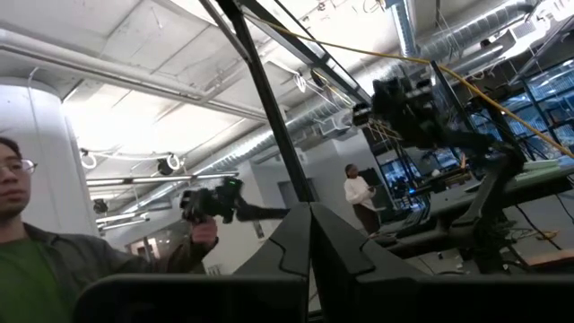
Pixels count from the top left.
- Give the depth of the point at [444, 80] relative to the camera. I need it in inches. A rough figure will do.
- 45 inches
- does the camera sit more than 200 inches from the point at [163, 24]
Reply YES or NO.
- NO
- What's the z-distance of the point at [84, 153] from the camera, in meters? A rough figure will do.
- 4.21 meters
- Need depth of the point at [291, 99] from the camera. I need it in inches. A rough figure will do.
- 198 inches
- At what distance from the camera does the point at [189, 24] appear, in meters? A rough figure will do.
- 2.96 meters
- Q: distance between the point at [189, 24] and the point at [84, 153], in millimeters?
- 2645 millimeters
